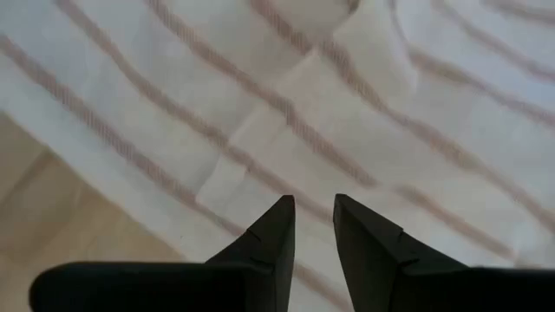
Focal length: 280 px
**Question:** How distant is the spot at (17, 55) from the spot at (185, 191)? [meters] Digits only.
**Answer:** 0.101

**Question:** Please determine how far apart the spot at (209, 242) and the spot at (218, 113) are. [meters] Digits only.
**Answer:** 0.067

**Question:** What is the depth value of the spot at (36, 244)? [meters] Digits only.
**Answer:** 0.137

